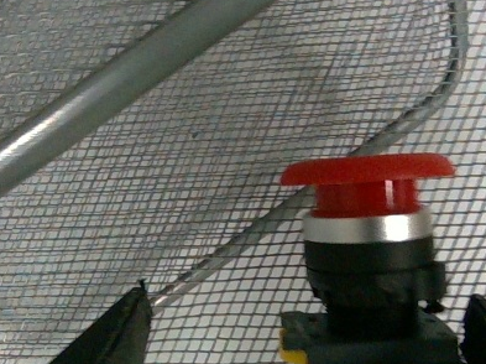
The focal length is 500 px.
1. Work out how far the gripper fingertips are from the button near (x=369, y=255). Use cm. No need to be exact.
2
